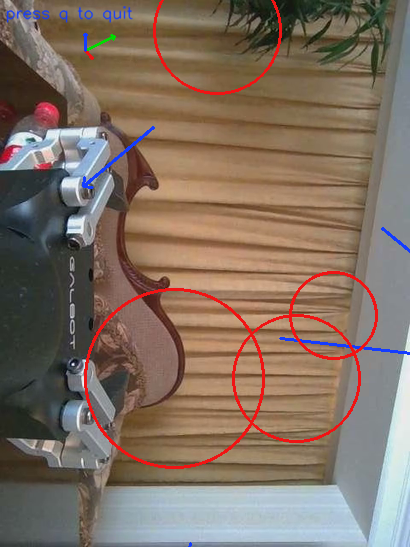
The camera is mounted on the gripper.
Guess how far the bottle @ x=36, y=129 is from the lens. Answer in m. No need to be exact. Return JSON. {"value_m": 0.4}
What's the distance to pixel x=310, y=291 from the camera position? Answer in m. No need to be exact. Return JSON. {"value_m": 2.5}
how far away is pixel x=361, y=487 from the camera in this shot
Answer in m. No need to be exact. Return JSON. {"value_m": 2.1}
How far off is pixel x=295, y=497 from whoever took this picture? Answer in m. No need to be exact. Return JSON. {"value_m": 2.3}
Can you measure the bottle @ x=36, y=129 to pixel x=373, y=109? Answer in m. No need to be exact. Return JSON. {"value_m": 2.5}
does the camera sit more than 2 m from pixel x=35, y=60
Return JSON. {"value": false}
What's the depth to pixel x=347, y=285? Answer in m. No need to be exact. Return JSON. {"value_m": 2.5}
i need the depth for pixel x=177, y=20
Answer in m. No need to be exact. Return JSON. {"value_m": 2.1}
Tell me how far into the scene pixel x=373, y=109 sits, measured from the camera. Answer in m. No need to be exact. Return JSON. {"value_m": 2.3}
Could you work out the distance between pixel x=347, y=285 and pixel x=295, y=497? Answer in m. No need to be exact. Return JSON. {"value_m": 1.6}
